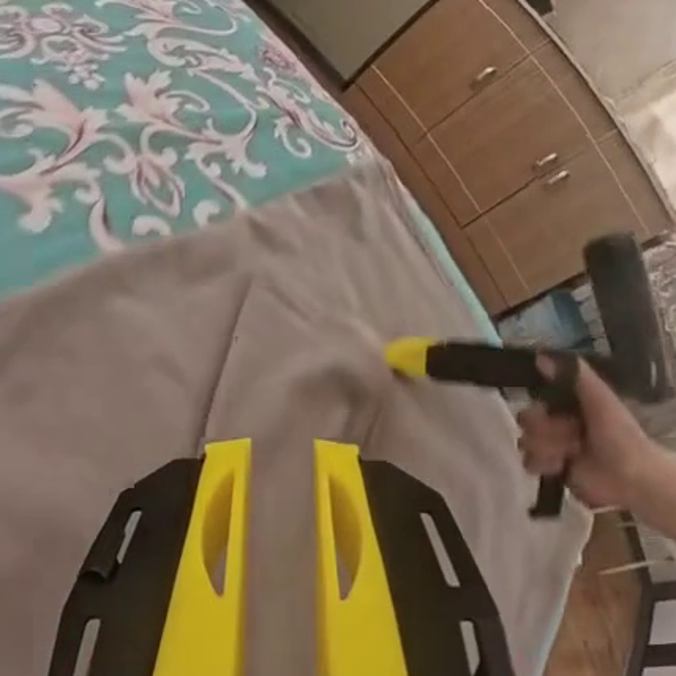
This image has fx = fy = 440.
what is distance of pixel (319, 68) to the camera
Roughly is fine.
Depth: 193 cm.
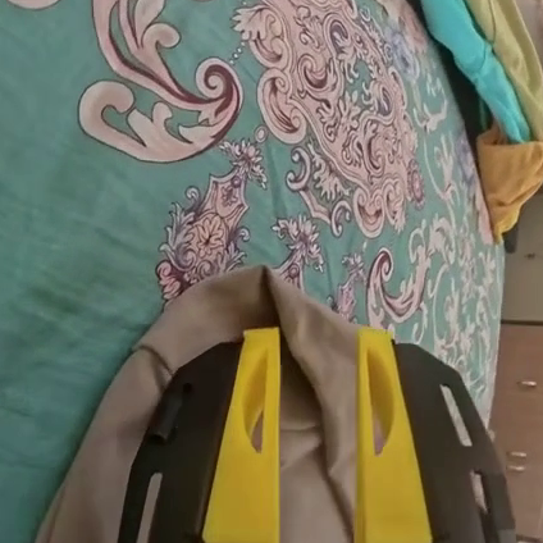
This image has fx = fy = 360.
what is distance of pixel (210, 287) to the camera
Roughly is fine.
Depth: 16 cm.
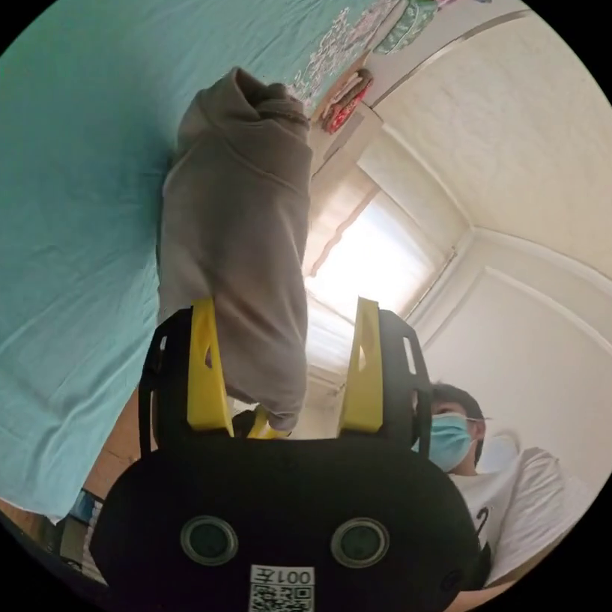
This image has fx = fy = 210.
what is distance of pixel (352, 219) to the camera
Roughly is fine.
Depth: 206 cm.
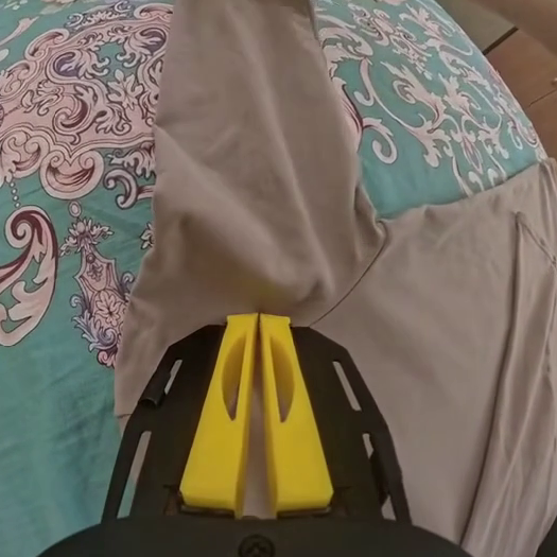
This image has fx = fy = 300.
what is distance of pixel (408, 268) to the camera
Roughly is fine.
Depth: 22 cm.
